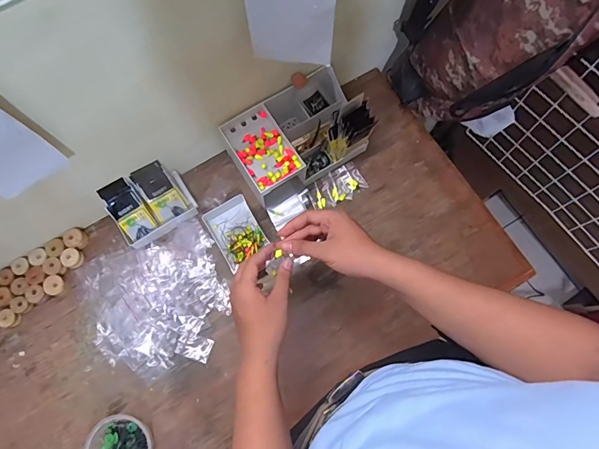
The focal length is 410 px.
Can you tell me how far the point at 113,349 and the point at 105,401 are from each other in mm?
85

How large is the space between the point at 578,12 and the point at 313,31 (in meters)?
0.282

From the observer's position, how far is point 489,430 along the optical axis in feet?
0.915

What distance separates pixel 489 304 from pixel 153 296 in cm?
52.7

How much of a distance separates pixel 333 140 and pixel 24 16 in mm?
482

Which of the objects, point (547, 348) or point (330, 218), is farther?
point (330, 218)

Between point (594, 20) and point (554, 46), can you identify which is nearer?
point (594, 20)

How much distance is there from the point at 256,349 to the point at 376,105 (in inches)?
21.82

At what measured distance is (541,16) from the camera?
0.487 m

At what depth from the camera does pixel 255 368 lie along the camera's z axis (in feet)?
1.583

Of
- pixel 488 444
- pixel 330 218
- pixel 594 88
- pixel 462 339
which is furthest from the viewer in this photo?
pixel 594 88

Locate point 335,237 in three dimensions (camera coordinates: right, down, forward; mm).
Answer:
(46, 17, 542)

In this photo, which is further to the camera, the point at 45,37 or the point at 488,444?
the point at 45,37

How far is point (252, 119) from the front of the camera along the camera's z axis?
727mm

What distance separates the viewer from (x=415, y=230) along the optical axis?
759 millimetres

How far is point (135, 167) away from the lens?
0.687m

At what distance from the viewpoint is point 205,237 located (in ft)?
2.407

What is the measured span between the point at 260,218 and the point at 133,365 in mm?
334

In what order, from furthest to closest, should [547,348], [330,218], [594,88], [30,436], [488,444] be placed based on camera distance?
[594,88] → [30,436] → [330,218] → [547,348] → [488,444]

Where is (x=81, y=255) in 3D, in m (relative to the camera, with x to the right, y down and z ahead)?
(-0.395, 0.057, 0.725)

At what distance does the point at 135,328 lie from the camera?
2.273 ft

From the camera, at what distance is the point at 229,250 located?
72.6cm

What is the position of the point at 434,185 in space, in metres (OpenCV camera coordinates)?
(0.246, -0.071, 0.772)
